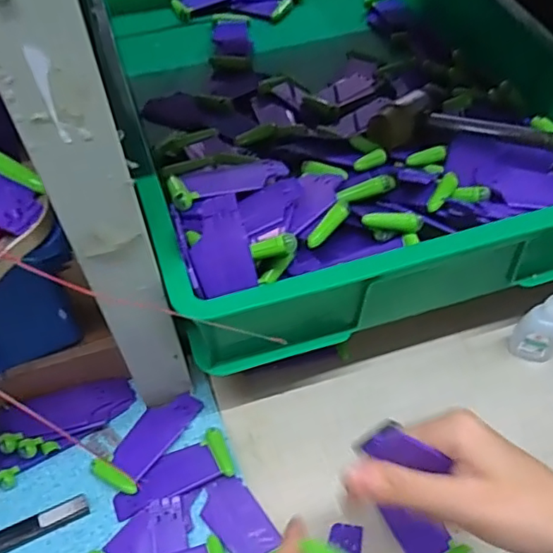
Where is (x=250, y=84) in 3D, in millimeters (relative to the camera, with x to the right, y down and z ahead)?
(-26, -187, 609)

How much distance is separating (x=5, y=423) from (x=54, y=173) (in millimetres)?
227

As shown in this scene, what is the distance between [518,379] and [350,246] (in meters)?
0.18

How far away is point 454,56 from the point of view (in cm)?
57.4

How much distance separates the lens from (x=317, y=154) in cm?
46.8

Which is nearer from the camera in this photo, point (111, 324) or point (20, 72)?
point (20, 72)

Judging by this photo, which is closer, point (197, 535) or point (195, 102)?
point (197, 535)

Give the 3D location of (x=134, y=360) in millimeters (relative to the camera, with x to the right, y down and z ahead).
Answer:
(-100, 61, 394)

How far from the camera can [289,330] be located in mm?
417

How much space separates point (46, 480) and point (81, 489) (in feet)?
0.10

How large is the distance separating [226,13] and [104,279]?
45.8 cm

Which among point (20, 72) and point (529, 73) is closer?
point (20, 72)

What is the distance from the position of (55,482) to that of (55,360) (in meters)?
0.09

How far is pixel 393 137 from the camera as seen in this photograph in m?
0.49

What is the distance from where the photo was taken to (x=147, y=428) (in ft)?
1.38

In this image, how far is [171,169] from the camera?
44.8 centimetres

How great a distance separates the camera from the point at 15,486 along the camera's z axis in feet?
1.31

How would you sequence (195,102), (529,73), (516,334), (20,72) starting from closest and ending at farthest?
1. (20,72)
2. (516,334)
3. (529,73)
4. (195,102)

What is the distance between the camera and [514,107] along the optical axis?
0.50 metres

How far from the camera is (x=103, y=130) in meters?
0.27

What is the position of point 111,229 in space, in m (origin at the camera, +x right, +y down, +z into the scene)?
(-0.088, -0.023, 0.310)

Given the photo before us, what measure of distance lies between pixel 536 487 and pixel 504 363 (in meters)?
0.22

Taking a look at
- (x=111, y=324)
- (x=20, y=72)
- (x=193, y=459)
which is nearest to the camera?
(x=20, y=72)
